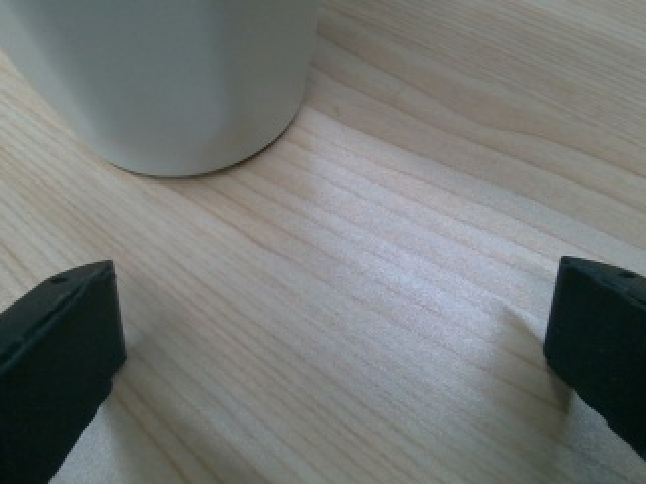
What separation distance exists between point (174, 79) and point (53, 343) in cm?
5.2

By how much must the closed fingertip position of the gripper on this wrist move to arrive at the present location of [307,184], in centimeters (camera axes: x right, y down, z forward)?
(-0.6, -2.1, 0.2)

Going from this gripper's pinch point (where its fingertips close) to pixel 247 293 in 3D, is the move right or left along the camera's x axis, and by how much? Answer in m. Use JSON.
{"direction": "left", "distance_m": 0.019}

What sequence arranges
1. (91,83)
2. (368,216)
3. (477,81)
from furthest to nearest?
(477,81) > (368,216) > (91,83)

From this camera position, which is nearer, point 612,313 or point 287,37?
point 612,313

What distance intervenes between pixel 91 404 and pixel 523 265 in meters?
0.10

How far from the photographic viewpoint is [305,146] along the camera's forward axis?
12.0cm

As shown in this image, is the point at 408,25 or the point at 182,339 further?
the point at 408,25

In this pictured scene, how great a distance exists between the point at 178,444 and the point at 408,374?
4.9 cm

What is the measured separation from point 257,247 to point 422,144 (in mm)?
54

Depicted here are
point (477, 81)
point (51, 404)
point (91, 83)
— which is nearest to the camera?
point (51, 404)

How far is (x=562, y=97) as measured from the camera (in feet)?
0.44

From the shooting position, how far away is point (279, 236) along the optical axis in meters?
0.11

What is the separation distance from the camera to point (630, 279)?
0.07 metres

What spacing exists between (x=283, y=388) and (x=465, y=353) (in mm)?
40

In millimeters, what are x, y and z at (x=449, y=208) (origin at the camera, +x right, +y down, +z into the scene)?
(32, -8, 114)

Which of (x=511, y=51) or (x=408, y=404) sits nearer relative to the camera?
(x=408, y=404)

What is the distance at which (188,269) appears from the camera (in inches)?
4.03

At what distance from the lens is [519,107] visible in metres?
0.13

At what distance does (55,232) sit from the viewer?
10.4cm

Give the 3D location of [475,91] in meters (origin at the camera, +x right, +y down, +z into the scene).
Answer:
(0.045, -0.045, 0.133)

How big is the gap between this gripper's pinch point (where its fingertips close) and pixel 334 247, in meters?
0.008

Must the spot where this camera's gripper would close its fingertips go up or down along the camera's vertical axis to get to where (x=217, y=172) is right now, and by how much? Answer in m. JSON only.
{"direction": "up", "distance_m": 0.025}

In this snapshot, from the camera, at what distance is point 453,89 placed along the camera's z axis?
0.435 ft

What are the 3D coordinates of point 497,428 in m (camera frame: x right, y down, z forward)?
(0.035, 0.038, 0.091)

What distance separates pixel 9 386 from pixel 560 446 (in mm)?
97

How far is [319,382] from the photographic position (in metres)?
0.09
